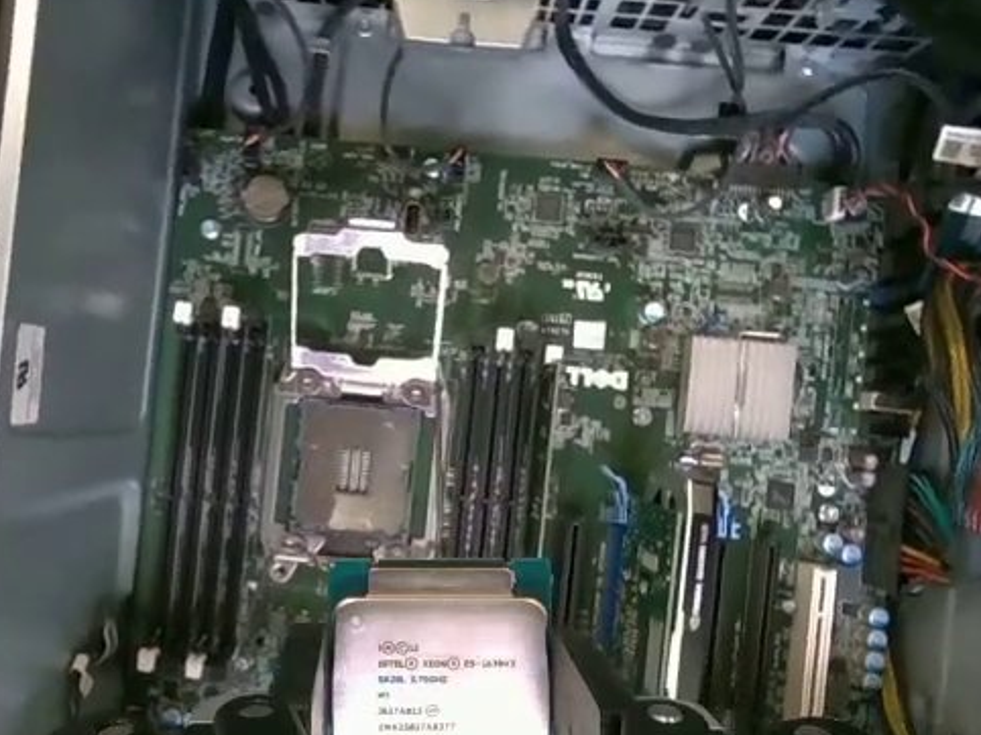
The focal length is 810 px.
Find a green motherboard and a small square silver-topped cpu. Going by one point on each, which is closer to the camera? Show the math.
Green motherboard: at (448, 355), depth ≈ 34.7 cm
Small square silver-topped cpu: at (440, 715), depth ≈ 15.2 cm
Depths: 15.2 < 34.7
Closer: small square silver-topped cpu
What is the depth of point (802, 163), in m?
0.344
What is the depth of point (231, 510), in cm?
34.9
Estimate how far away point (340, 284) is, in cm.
34.9
